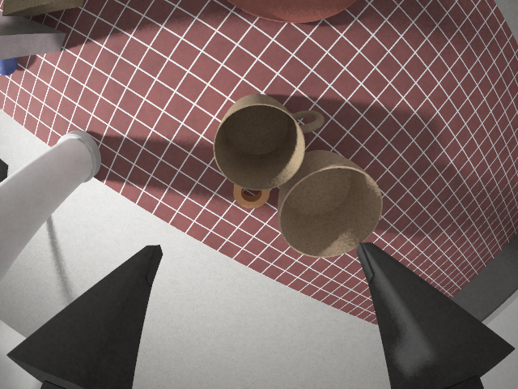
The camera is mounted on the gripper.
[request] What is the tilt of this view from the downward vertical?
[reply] 29 degrees
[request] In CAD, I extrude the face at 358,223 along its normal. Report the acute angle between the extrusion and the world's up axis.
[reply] 83 degrees
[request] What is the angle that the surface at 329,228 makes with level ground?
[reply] 80 degrees
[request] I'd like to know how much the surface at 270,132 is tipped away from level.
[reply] 0 degrees
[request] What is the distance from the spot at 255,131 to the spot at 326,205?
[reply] 7 in
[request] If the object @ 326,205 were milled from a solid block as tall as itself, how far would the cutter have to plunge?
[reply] 4 in
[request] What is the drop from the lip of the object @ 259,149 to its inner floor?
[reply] 4 in
